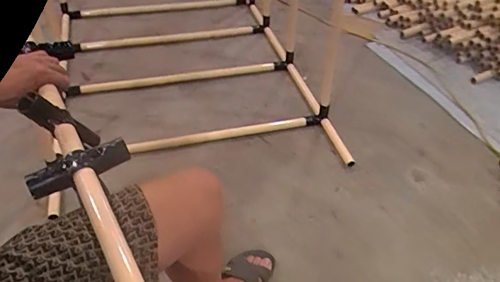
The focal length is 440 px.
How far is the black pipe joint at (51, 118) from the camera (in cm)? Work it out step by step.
Edges: (23, 97), (95, 146)
Physical size ~ 12.4 cm
Size in pixels = sqrt((95 - 23)**2 + (146 - 97)**2) = 87 px
Distance from the camera = focal length * physical size / size in pixels = 440 * 12.4 / 87 = 62.7 cm
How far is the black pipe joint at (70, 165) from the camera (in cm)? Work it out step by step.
Edges: (28, 189), (125, 143)
Physical size ~ 14.0 cm
Size in pixels = sqrt((125 - 28)**2 + (189 - 143)**2) = 107 px
Distance from the camera = focal length * physical size / size in pixels = 440 * 14.0 / 107 = 57.6 cm
